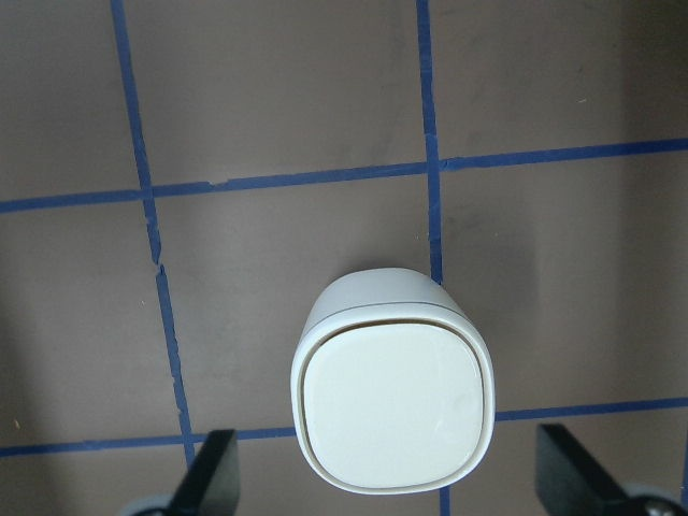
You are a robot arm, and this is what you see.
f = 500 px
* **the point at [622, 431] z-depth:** 47cm
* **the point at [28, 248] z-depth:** 43cm
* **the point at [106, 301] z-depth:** 44cm
